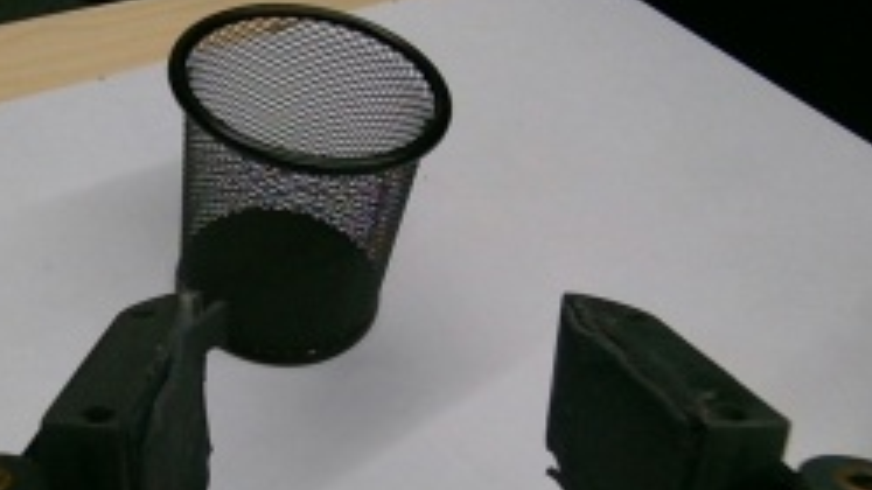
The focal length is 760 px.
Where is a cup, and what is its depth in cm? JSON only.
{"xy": [313, 99], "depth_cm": 27.3}
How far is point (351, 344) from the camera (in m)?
0.30
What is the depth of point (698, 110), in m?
0.47
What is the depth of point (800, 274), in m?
0.38
